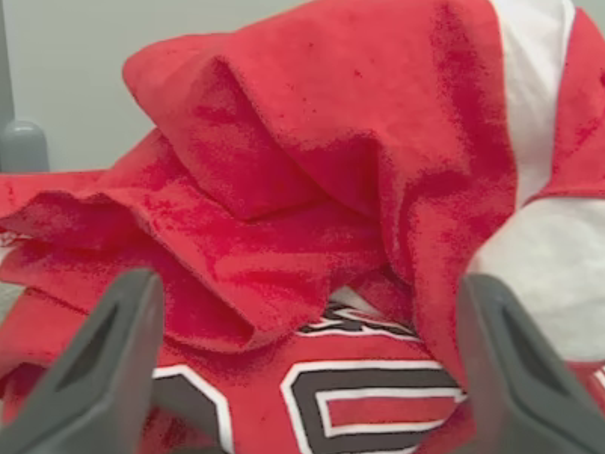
Give an estimate of the distance between the surface at (445,94) and the surface at (276,154).
4.5cm
What depth does the camera see the surface at (445,94) at?
18.6cm
Is the surface at (5,18) more than 44cm from where the picture was taken?
Yes
